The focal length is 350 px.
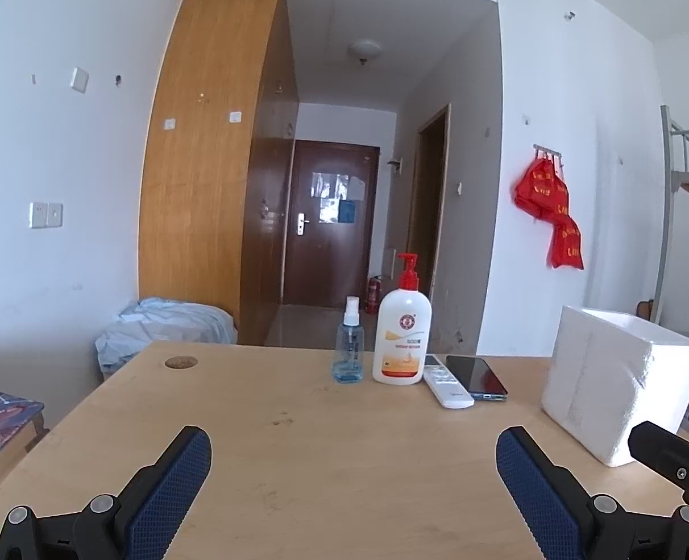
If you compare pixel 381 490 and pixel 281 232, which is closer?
pixel 381 490

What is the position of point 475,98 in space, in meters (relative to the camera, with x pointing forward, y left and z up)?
(1.916, -0.813, 1.187)

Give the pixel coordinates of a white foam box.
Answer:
(618, 382)

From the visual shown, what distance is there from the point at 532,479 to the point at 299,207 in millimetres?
4222

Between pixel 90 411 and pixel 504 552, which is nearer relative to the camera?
pixel 504 552

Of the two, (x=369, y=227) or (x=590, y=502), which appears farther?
(x=369, y=227)

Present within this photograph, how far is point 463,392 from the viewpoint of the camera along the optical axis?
1.495 ft

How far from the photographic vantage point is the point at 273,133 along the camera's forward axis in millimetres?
2280

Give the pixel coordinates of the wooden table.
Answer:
(339,478)

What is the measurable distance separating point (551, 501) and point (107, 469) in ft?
1.185

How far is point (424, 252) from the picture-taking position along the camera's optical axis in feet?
10.055

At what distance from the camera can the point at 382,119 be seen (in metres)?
4.086

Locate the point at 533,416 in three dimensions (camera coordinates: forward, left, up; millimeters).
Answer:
(426, -275, -190)

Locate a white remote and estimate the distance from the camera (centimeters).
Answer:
(447, 388), 47.1 centimeters

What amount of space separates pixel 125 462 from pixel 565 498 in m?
0.364

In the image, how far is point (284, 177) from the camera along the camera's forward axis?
3.439 m

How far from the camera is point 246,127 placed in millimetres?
1609

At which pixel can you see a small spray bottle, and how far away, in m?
[349,342], 0.508 m

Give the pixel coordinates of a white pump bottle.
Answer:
[403,336]

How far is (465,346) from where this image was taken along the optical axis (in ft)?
6.298

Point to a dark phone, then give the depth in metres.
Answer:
[476, 379], 0.520 metres

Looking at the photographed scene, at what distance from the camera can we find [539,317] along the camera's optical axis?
1.786 meters

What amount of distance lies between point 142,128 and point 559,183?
2.191m
